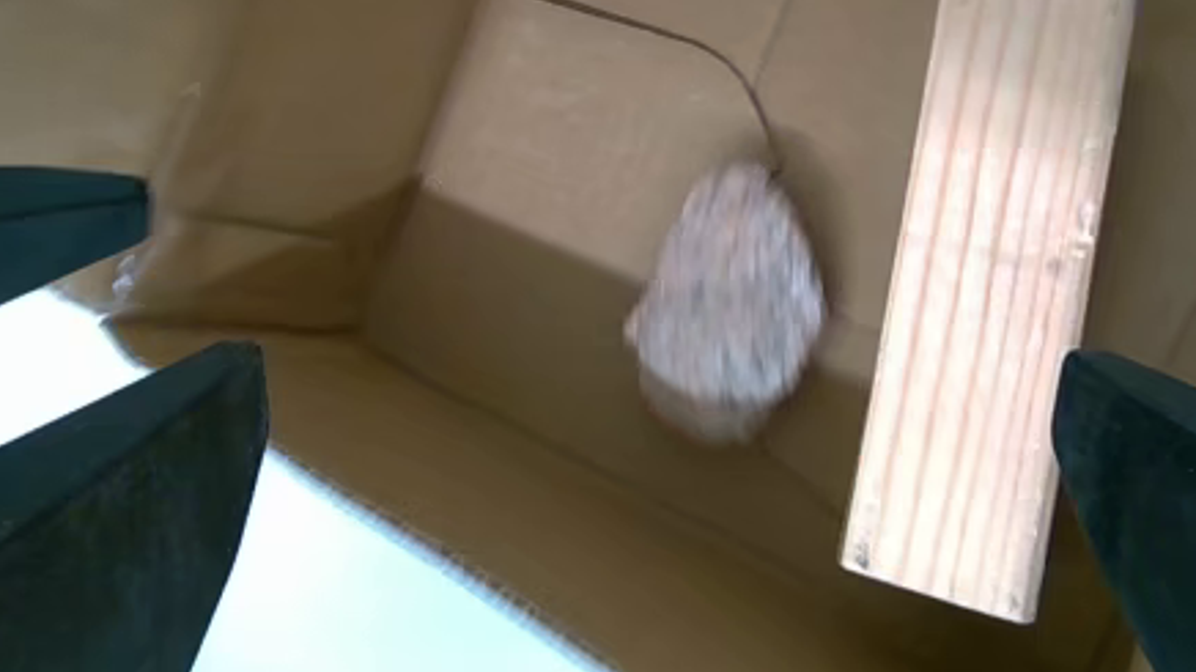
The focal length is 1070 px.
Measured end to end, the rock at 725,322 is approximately 7.0 cm.
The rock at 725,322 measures 4.5 cm across.
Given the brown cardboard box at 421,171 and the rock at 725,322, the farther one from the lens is the brown cardboard box.
